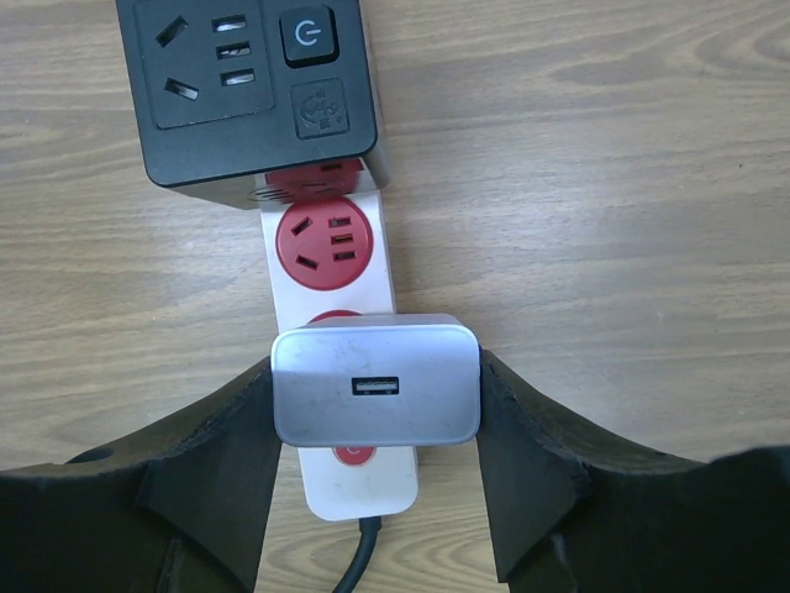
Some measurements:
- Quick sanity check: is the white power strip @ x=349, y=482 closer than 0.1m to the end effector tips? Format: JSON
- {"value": true}
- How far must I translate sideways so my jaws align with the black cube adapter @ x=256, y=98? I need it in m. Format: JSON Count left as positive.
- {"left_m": 0.029}
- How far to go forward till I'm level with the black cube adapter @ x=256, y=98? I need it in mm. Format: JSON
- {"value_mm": 34}
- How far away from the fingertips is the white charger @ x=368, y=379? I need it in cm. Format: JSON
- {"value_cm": 2.2}
